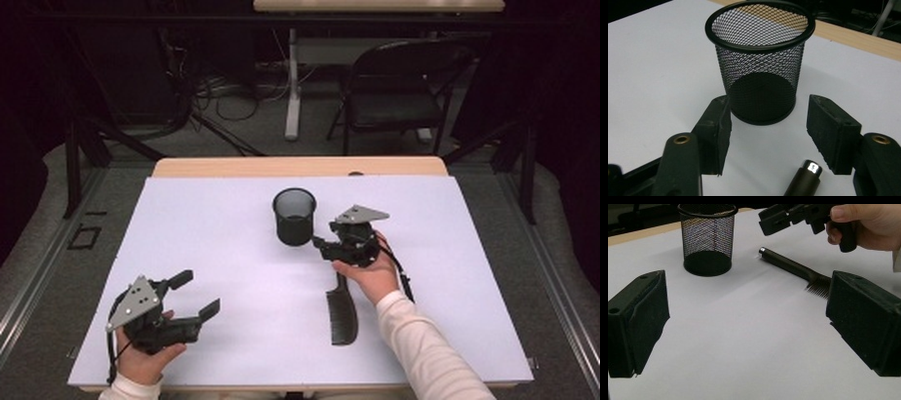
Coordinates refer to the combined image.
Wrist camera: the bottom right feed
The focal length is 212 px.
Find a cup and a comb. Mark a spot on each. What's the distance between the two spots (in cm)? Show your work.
Cup: pixel (707, 234), depth ≈ 29.9 cm
Comb: pixel (793, 268), depth ≈ 35.5 cm
Gap in the image plane ≈ 14.4 cm
Depth gap = 35.5 - 29.9 = 5.6 cm
Total distance = sqrt(gap in the image plane^2 + depth gap^2) = sqrt(14.4^2 + 5.6^2) = 15.5 cm
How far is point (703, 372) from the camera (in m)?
0.20
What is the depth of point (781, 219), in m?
0.29
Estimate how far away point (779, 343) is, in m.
0.23
